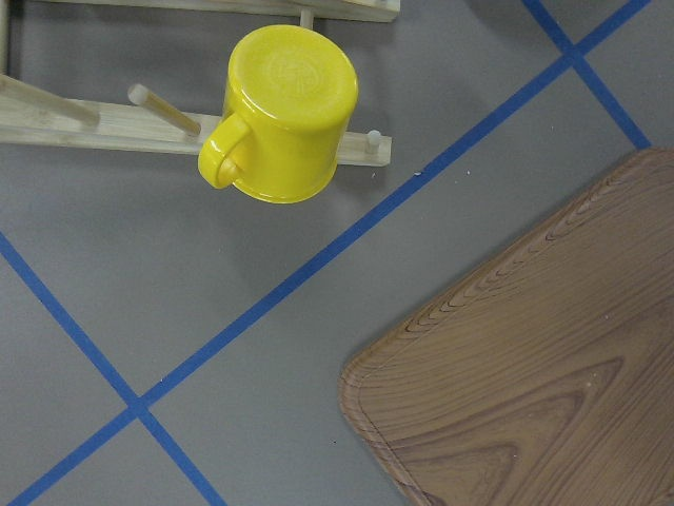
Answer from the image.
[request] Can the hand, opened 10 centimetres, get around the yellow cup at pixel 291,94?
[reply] yes
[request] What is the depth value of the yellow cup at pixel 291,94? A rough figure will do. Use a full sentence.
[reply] From where the picture was taken, the yellow cup at pixel 291,94 is about 24 centimetres away.
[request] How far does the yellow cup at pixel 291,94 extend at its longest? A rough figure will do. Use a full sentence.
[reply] End to end, the yellow cup at pixel 291,94 spans about 9 centimetres.
